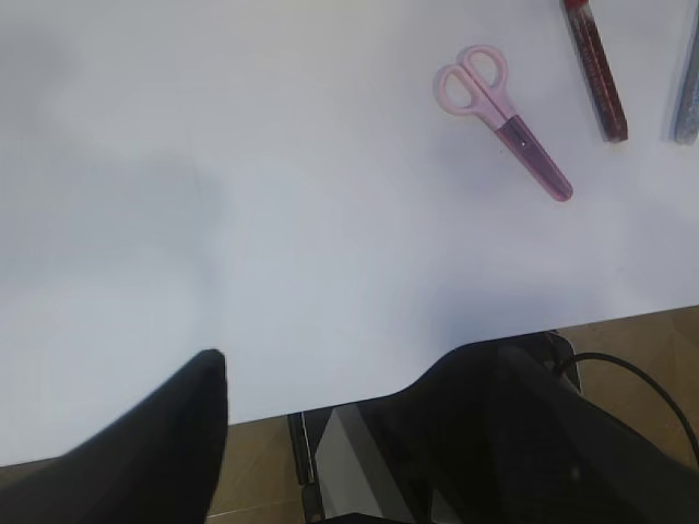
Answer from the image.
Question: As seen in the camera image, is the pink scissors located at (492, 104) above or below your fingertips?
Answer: Above.

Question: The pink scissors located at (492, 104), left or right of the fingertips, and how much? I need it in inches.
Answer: 3.7 inches right.

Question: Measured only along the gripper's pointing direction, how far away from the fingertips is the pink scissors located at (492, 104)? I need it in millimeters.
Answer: ~283 millimeters.

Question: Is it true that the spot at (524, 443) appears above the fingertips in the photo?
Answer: No.

